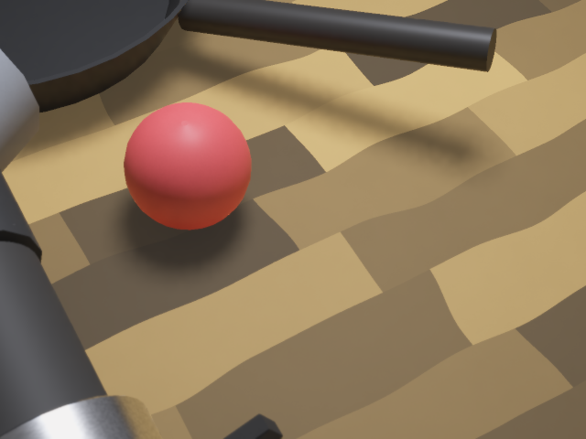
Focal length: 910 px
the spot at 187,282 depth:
0.441 m.
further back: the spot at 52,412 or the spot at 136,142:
The spot at 136,142.
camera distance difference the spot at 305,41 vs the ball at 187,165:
0.067 m.
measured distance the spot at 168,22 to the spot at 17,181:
0.117 m.
